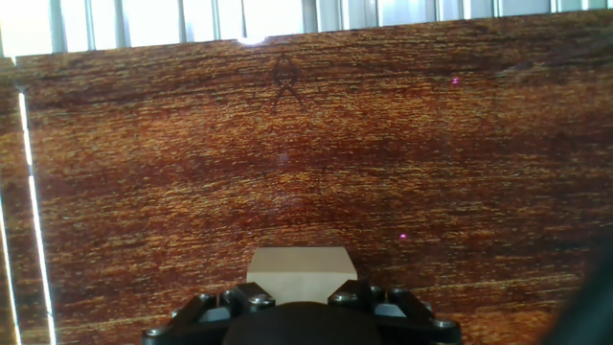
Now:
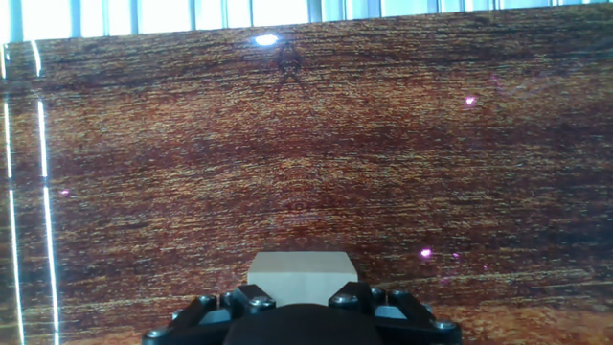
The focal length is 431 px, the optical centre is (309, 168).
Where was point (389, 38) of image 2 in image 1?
[387, 48]
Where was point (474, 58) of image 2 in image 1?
[473, 68]
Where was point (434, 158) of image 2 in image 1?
[432, 170]
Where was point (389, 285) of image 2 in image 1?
hidden
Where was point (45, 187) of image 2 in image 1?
[36, 208]
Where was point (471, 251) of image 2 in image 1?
[468, 260]
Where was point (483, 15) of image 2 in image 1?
[482, 23]
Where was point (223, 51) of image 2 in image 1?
[216, 64]
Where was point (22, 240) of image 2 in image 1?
[15, 262]
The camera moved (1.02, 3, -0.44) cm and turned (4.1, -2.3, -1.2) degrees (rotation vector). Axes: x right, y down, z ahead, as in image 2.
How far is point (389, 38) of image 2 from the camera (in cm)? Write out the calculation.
Same point in image 1: (387, 48)
Lens distortion: small
Without the rotation = (387, 48) rotated by (-4.1, 2.3, 1.2) degrees = (406, 82)
Parallax in y = 82 - 38 = 44 px
Pixels from centre = 82 - 168 = -86 px
Depth = (focal length × move down - pixels from centre × move ahead) / parallax = (431 × 3 - (-86) × (-0.44)) / 44 = (1293 - 37.84) / 44 = 1255.16 / 44 = 28.5 cm
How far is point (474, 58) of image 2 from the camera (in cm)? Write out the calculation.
Same point in image 1: (473, 68)
Lens distortion: small
Without the rotation = (473, 68) rotated by (-4.1, 2.3, 1.2) degrees = (492, 102)
Parallax in y = 102 - 58 = 44 px
Pixels from centre = 102 - 168 = -66 px
Depth = (focal length × move down - pixels from centre × move ahead) / parallax = (431 × 3 - (-66) × (-0.44)) / 44 = (1293 - 29.04) / 44 = 1263.96 / 44 = 28.7 cm
